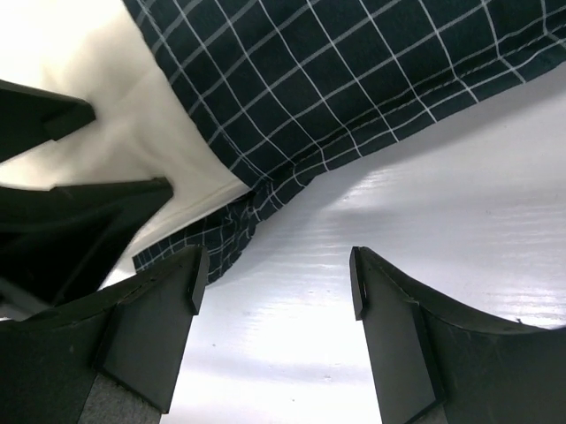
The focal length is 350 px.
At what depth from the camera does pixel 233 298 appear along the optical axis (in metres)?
0.28

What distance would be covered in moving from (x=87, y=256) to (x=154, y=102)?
0.08 metres

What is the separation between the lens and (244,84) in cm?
15.6

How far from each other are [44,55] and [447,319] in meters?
0.25

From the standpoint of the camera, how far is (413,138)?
209 millimetres

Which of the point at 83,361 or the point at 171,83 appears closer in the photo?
the point at 83,361

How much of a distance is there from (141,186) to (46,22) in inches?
4.98

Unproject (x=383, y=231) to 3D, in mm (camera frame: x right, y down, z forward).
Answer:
(59, 14, 224)

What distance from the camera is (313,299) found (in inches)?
9.78

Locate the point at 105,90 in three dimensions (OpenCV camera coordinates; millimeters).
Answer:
(-104, -67, 193)

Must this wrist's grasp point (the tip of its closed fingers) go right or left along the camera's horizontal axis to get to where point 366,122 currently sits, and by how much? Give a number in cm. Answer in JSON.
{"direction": "right", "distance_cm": 4.1}

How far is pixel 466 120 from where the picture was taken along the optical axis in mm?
197

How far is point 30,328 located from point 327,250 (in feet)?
0.63

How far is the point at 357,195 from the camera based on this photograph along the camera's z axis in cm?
22.7

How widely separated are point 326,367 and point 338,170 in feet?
0.46

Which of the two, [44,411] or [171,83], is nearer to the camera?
[44,411]

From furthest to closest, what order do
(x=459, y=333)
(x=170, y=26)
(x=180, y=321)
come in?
1. (x=170, y=26)
2. (x=180, y=321)
3. (x=459, y=333)

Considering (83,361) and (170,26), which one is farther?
(170,26)

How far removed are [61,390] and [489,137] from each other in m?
0.21

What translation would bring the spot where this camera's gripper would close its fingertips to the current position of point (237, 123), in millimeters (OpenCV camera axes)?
(-20, -60, 16)

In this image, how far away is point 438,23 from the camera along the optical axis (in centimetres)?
12.6

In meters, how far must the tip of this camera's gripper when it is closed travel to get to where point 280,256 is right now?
0.11

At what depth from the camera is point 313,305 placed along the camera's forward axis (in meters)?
0.25

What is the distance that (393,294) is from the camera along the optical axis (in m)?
0.09

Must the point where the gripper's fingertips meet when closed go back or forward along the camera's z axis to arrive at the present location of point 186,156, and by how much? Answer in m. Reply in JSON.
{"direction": "forward", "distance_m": 0.035}

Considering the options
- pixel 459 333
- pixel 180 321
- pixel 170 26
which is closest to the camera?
pixel 459 333

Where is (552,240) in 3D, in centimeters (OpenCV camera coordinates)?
(14.3, 1.7, 18.8)
